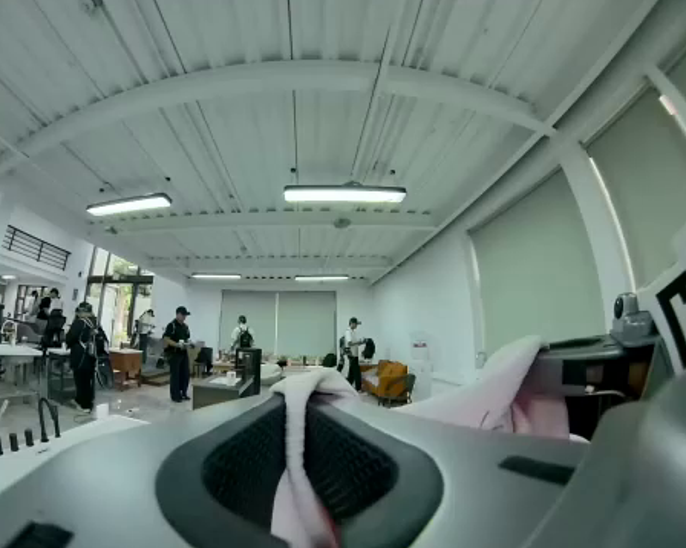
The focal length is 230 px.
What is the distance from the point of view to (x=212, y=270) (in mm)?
4136

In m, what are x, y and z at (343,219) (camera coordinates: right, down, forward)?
(0.019, -0.638, 2.717)

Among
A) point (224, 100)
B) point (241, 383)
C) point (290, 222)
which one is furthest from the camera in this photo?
point (290, 222)

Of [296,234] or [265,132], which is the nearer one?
[265,132]

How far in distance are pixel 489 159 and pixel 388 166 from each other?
1.096 metres

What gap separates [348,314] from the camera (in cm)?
497.7

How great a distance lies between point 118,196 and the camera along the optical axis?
2058 millimetres

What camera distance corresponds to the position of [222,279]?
437.3cm

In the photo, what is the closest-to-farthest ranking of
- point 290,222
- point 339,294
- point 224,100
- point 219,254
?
point 224,100 < point 290,222 < point 219,254 < point 339,294

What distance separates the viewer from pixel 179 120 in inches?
54.75

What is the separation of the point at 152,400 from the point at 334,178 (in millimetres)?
4328

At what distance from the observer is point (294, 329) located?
15.018ft

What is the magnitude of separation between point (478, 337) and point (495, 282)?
705 millimetres

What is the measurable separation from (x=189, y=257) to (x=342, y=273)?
10.521ft

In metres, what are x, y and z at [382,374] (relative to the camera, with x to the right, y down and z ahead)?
(0.799, 1.923, 4.355)

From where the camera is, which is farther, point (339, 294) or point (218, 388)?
point (339, 294)

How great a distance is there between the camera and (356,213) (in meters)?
3.150

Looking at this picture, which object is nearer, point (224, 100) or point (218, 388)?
point (224, 100)

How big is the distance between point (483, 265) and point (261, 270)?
372.8cm

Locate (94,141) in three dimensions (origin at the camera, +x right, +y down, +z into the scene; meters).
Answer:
(-2.246, -1.308, 1.222)

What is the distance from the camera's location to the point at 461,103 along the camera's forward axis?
1.392 m

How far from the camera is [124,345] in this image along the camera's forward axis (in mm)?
3434

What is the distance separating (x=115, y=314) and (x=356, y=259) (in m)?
5.373
